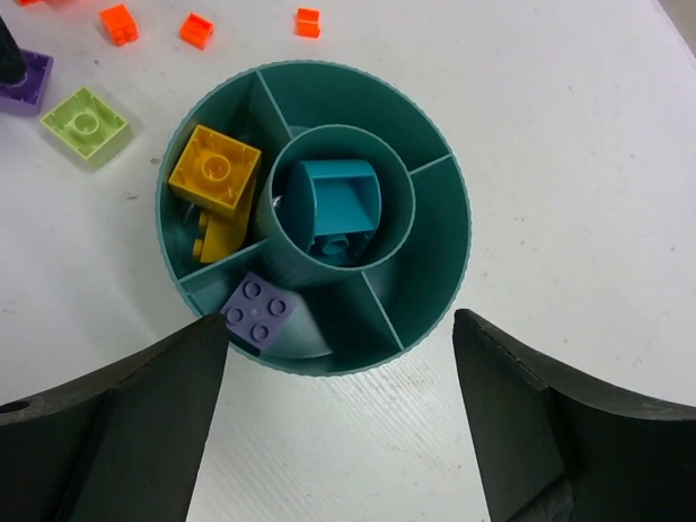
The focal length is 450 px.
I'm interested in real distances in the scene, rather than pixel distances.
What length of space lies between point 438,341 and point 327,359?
4.00 inches

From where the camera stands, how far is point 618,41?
42.0 centimetres

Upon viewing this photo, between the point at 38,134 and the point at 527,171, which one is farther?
the point at 527,171

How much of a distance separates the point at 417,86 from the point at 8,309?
0.998ft

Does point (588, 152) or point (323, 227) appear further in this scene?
point (588, 152)

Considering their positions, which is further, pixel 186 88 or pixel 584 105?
pixel 584 105

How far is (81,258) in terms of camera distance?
25.6 cm

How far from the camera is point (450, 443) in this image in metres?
0.305

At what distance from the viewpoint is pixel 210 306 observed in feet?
0.820

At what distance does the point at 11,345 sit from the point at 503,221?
0.330 metres

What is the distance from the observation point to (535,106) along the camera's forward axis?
1.231 feet

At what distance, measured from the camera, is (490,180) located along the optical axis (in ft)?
1.145

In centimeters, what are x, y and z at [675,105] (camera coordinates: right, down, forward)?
(32.3, -15.4, 43.0)

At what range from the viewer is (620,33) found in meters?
0.423

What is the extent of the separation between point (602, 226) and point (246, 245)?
309 millimetres

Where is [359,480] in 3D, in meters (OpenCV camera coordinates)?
(0.007, 0.141, 0.283)

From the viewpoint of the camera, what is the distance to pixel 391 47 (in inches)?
13.41

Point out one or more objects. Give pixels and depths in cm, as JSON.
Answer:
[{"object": "purple brick", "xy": [260, 311], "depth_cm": 23.5}, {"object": "teal brick", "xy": [335, 202], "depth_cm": 19.4}, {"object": "round teal dish", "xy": [441, 286], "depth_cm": 22.7}]
